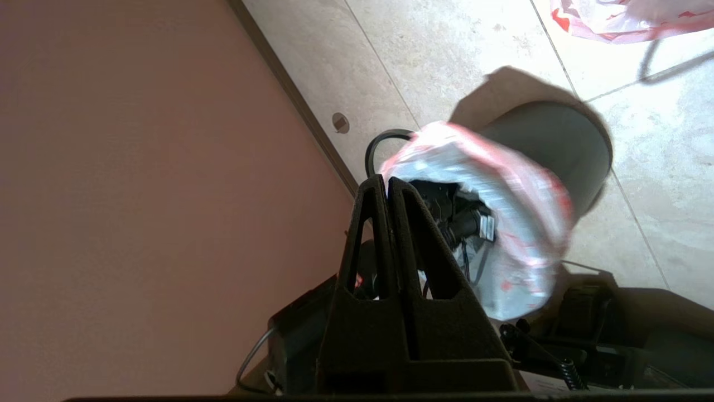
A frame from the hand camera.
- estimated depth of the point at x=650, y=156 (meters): 0.530
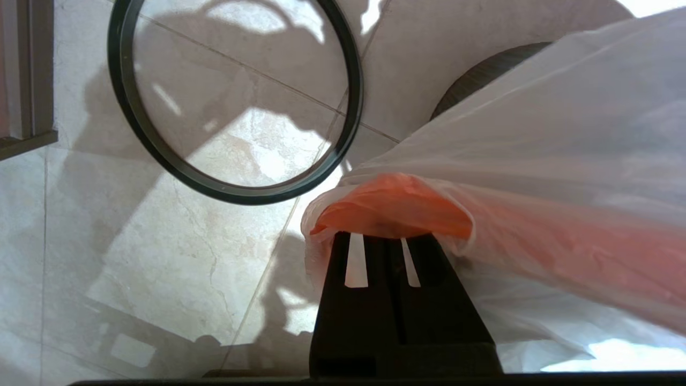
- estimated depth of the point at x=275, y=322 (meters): 0.505
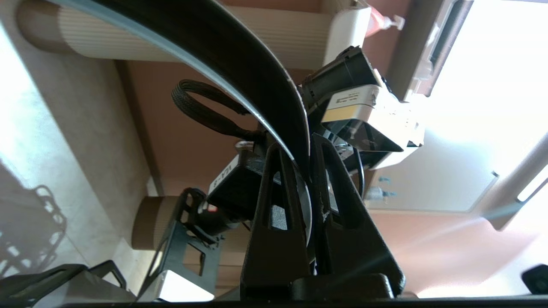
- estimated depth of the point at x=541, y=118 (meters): 1.232
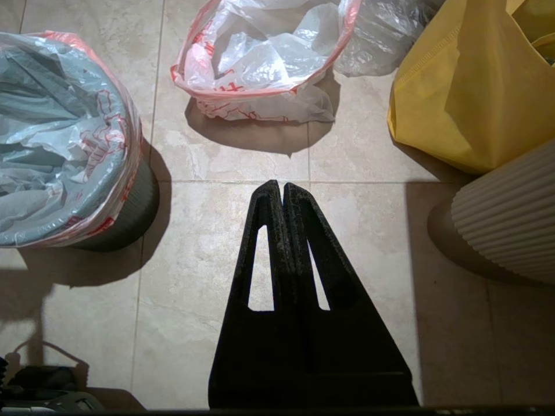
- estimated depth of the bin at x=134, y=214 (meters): 0.587
